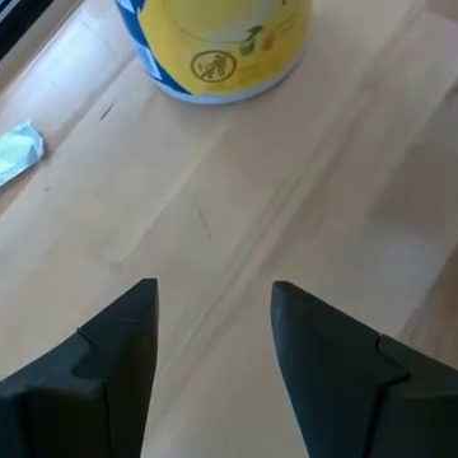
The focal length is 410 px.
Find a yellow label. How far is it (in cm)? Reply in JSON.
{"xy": [224, 42], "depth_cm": 20.0}
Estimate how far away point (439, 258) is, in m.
0.197
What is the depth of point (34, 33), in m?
0.309
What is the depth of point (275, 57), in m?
0.222
